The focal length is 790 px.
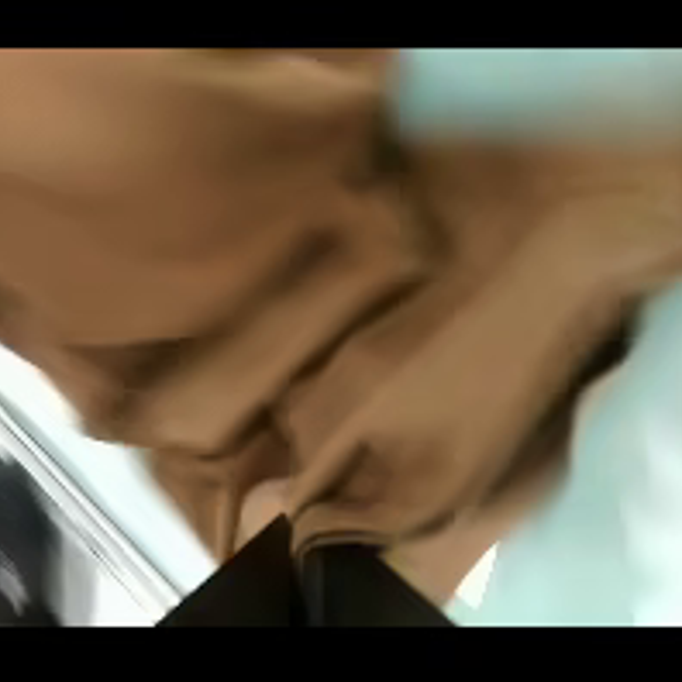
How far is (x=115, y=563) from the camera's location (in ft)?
1.66

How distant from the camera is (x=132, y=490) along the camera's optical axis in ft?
1.56

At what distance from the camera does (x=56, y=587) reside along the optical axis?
20.86 inches

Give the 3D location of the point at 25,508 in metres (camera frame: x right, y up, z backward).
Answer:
(-0.220, -0.117, -0.536)

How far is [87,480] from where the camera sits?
0.52 m

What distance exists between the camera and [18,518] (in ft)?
1.74

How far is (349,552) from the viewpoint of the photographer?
0.538ft

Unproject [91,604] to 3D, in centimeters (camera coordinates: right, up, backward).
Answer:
(-17.5, -18.5, -53.7)

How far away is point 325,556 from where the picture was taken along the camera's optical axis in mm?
162

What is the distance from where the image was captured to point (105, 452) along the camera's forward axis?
19.44 inches

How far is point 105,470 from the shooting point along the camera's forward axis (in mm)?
497

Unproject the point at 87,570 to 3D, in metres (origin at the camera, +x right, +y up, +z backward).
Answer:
(-0.178, -0.161, -0.538)
